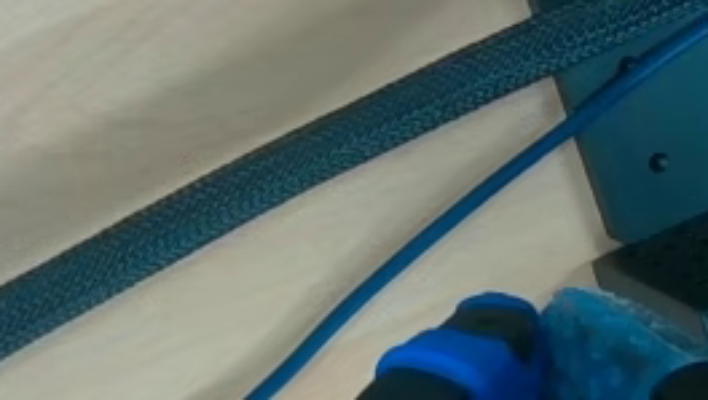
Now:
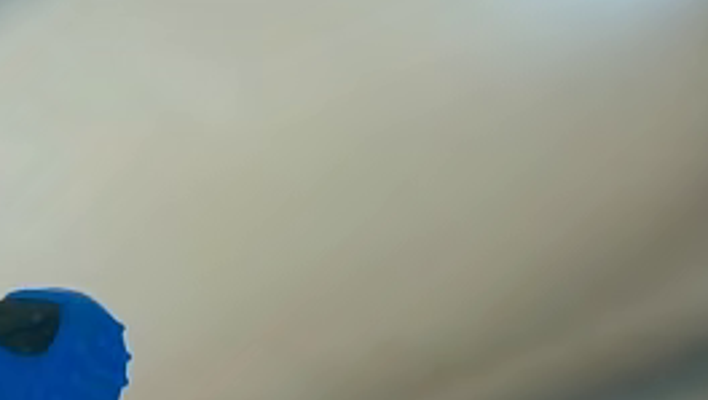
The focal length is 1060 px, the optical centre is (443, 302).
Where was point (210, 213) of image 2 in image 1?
out of view
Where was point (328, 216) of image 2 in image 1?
out of view
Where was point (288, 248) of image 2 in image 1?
out of view
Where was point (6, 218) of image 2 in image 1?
out of view
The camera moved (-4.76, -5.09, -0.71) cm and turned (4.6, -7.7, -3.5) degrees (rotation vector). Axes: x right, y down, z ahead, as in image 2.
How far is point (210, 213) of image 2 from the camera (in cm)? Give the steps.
In image 1: out of view, so can't triangulate
Depth: about 29.8 cm
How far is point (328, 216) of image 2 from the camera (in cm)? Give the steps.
In image 1: out of view, so can't triangulate
Depth: about 30.1 cm
